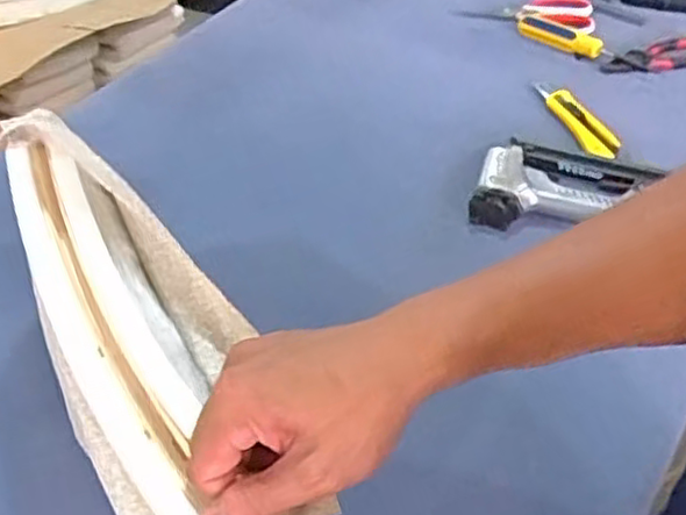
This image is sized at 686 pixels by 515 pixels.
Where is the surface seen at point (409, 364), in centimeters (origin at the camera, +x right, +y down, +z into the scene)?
(2.8, 4.6, 33.5)

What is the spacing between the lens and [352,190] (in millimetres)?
866

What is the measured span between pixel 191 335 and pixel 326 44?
0.71 m

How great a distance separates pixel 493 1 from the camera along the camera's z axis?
3.785 feet

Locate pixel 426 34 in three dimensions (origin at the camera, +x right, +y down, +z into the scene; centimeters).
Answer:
(11.4, -30.9, 109.7)

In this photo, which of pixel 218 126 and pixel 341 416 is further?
pixel 218 126

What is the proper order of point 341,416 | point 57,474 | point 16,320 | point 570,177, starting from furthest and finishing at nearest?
1. point 570,177
2. point 16,320
3. point 57,474
4. point 341,416

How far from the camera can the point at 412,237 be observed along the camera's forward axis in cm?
81.7

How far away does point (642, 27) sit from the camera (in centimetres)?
110.8

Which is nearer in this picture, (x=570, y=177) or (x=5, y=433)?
(x=5, y=433)

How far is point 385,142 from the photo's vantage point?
36.45 inches

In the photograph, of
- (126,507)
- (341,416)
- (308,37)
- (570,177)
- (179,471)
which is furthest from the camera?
(308,37)

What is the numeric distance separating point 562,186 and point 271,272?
0.33 meters

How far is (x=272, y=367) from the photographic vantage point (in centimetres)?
33.6

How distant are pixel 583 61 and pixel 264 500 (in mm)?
864

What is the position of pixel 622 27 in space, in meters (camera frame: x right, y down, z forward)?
(0.382, -0.316, 1.104)

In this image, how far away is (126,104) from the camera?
927 millimetres

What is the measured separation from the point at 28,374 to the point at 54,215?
8.06 inches

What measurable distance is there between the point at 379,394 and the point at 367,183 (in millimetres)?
558

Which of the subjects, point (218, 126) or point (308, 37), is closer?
point (218, 126)

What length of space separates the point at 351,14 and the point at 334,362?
88.5cm

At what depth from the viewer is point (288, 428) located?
0.33m

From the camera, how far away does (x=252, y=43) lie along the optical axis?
1078mm
